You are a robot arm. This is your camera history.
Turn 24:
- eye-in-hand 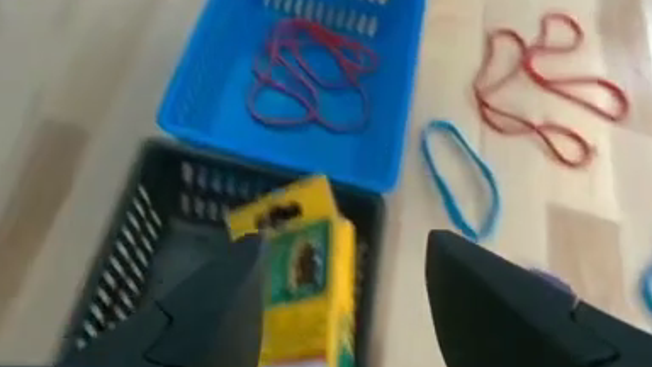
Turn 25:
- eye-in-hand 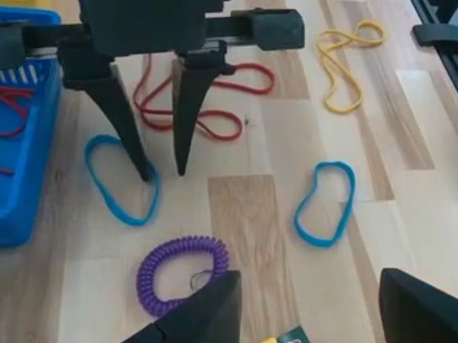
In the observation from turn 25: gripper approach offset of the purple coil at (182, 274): 13 cm
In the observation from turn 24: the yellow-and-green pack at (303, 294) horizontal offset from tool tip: left by 1 cm
